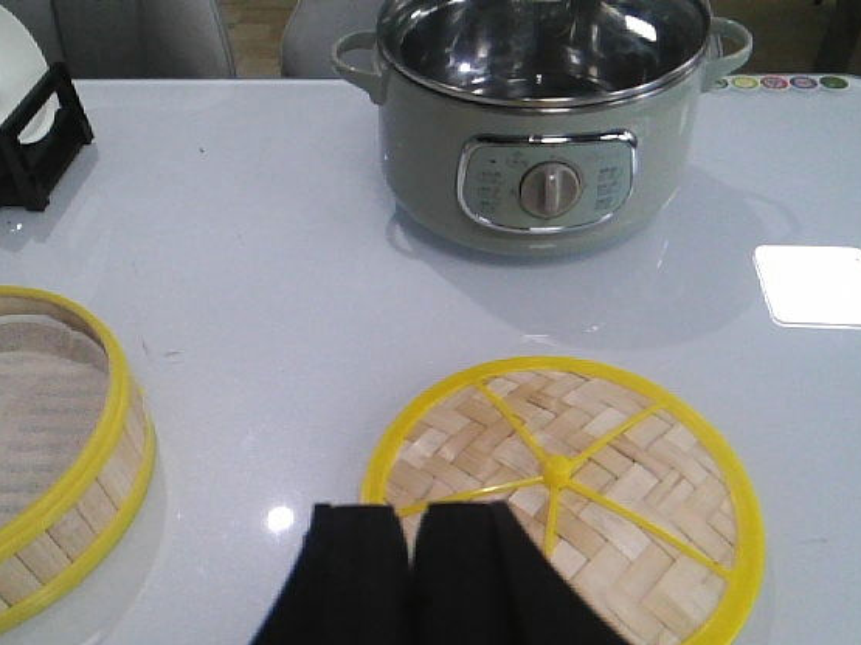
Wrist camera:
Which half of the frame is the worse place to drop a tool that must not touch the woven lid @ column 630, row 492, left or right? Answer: Right
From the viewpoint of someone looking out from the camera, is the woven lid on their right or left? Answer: Right
